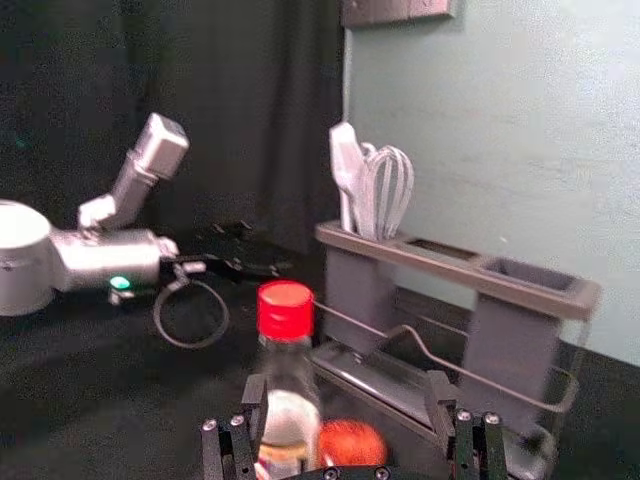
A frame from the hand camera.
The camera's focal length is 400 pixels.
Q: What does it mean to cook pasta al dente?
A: Cooked but still firm to the bite
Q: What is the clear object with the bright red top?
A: It is a bottle with a red cap and a label on its front.
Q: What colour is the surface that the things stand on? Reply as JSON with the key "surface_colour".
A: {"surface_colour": "black"}
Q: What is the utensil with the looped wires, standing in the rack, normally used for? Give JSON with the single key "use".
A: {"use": "whisking or beating ingredients such as eggs or cream"}
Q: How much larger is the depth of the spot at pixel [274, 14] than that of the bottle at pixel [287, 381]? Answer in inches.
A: 25
